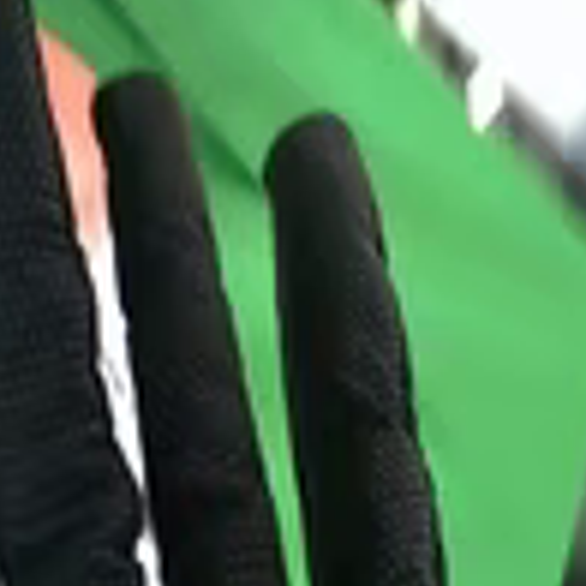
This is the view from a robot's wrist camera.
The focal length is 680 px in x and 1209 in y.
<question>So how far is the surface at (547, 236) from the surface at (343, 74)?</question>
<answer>approx. 0.482 m</answer>
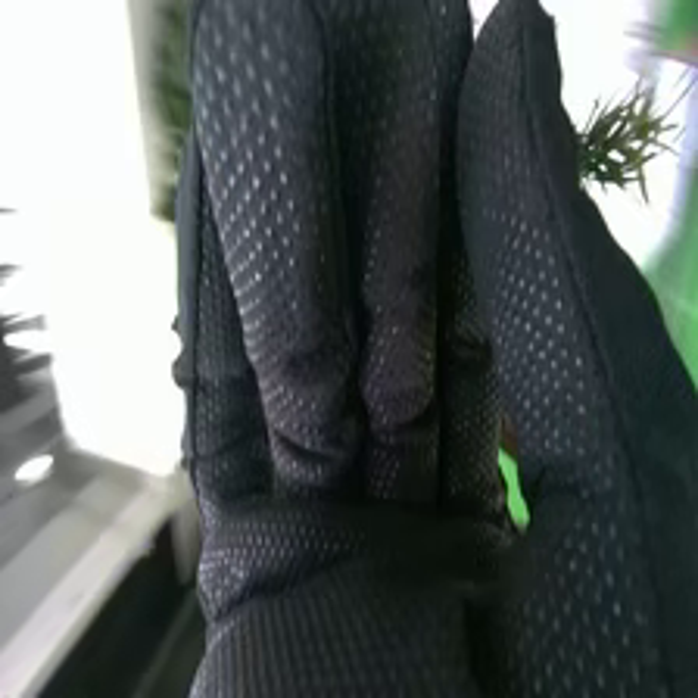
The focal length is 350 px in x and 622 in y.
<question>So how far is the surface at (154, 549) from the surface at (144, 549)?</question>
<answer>approx. 0.058 m</answer>
